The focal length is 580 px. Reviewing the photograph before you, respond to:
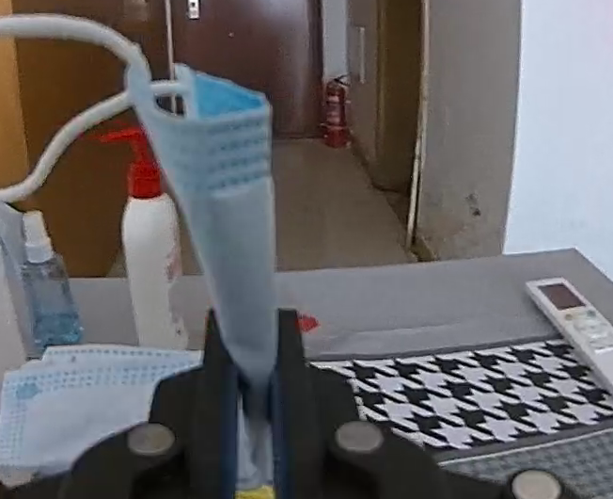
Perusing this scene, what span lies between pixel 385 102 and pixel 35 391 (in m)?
2.82

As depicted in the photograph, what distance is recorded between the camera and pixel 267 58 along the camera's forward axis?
375.1 cm

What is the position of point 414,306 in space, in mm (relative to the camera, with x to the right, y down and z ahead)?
(106, 57, 560)

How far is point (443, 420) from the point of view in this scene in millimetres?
413

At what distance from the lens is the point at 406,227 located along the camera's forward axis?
8.553 feet

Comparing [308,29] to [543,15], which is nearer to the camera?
[543,15]

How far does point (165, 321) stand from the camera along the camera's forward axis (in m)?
0.45

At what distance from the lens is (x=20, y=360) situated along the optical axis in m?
0.34

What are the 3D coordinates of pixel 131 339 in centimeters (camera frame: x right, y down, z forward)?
(-15.8, 8.5, 50.7)

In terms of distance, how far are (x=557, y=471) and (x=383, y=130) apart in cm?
265.7

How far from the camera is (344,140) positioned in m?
3.83

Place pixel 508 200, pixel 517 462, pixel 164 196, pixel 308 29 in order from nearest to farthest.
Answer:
1. pixel 517 462
2. pixel 164 196
3. pixel 508 200
4. pixel 308 29

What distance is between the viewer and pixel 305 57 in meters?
3.77

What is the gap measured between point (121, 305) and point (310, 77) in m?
3.50

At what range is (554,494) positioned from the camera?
0.232 feet

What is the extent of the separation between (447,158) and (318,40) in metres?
2.16

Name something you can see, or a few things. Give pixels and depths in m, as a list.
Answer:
- remote [588,337]: 0.463 m
- houndstooth tablecloth [484,401]: 0.430 m
- small blue bottle [44,281]: 0.457 m
- pump bottle [152,251]: 0.424 m
- blue face mask [227,214]: 0.083 m

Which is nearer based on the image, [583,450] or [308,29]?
[583,450]
